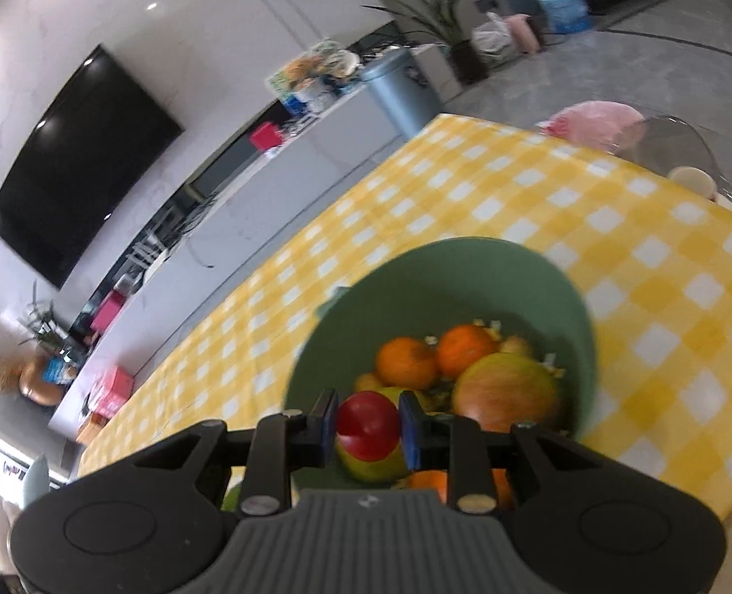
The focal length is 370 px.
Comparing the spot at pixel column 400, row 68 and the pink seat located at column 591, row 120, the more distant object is the spot at pixel column 400, row 68.
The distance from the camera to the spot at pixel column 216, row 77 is 144.3 centimetres.
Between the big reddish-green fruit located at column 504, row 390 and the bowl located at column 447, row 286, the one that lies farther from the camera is the bowl.
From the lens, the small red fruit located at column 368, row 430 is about 12.6 centimetres away.
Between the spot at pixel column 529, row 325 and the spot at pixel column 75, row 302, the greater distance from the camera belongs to the spot at pixel column 75, row 302.
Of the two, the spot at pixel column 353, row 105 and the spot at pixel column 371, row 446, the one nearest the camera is the spot at pixel column 371, row 446.
